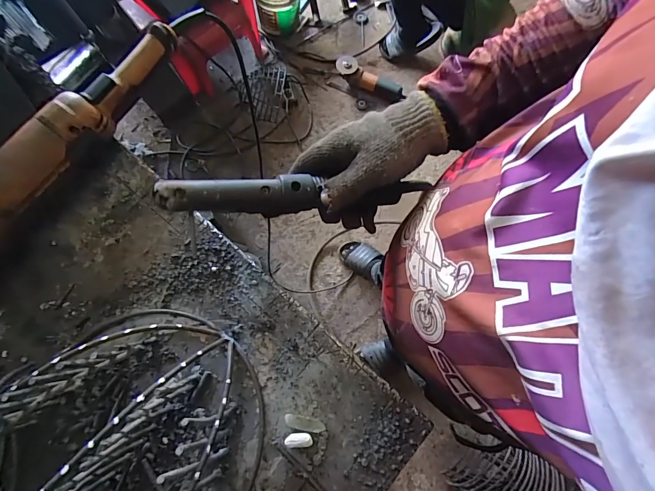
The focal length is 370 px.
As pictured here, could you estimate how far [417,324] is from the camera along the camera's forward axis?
0.30 m

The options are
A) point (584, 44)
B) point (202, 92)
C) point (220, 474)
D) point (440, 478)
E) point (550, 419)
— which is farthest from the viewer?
point (202, 92)

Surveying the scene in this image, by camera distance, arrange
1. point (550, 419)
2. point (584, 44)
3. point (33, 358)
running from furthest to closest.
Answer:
point (33, 358)
point (584, 44)
point (550, 419)

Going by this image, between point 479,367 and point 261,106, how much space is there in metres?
1.38

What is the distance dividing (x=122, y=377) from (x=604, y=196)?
416 mm

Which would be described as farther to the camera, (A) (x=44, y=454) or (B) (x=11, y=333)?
(B) (x=11, y=333)

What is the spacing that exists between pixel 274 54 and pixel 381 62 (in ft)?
1.45

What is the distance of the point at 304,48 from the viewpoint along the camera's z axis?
1.52 m

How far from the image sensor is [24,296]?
1.313ft

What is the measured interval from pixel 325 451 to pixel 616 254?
0.29m

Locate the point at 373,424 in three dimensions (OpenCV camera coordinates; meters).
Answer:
(0.044, 0.168, 0.344)

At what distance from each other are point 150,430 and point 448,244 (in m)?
0.32

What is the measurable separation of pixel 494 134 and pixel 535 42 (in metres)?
0.08

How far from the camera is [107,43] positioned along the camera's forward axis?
1207 mm

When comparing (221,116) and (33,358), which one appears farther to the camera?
(221,116)

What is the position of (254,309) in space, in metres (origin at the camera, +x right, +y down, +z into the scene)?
(-0.076, 0.066, 0.381)

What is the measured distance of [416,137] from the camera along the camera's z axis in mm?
326

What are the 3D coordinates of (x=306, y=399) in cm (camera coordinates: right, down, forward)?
(-2.0, 14.9, 35.5)

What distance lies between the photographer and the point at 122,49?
1220mm

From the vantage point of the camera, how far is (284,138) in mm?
1434

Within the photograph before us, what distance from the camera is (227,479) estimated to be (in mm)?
339

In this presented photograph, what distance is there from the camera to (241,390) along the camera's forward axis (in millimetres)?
361

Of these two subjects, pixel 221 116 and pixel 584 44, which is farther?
pixel 221 116
